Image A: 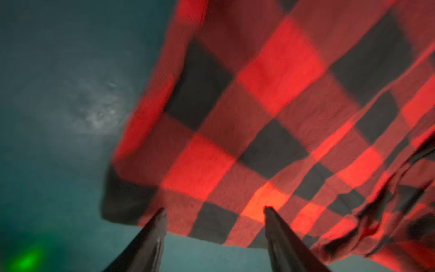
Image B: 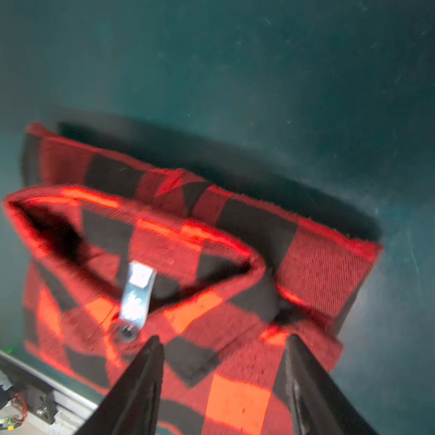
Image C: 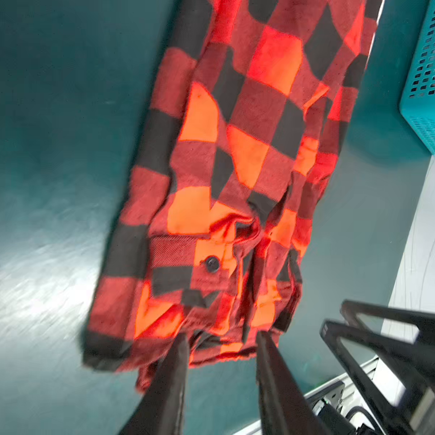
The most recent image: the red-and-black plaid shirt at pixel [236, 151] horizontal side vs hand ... Right
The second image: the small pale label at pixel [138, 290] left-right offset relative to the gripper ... 5 cm left
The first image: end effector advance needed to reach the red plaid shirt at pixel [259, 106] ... 4 cm
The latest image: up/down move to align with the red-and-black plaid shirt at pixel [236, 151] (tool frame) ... 4 cm up
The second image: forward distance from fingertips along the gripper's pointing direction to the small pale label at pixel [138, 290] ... 6 cm
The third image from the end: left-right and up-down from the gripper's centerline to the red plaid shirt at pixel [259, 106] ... 3 cm right; 6 cm up
